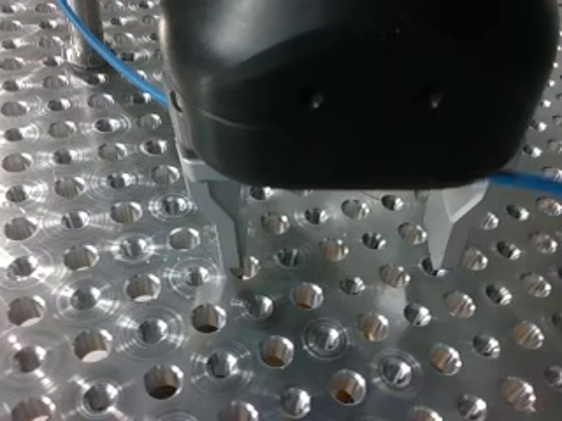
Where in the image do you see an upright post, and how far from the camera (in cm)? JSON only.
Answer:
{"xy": [90, 53], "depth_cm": 21.0}

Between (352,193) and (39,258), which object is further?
(352,193)

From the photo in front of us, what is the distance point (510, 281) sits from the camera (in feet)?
0.53

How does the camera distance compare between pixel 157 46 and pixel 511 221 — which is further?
pixel 157 46

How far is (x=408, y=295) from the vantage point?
0.15m

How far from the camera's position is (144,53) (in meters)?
0.22

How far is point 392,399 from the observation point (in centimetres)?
13.1

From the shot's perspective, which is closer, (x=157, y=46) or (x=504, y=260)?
(x=504, y=260)

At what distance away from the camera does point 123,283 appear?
14.6cm

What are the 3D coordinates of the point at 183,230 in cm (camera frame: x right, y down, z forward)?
(-2.9, 0.6, 16.2)

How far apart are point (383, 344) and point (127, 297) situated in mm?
70

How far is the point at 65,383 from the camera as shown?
0.13 m

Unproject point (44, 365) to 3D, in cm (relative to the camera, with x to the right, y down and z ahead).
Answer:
(-5.6, 3.7, 12.8)

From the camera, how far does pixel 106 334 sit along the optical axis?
0.444ft

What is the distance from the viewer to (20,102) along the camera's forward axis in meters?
0.19

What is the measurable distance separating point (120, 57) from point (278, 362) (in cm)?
14.6

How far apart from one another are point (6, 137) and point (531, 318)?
0.575 feet
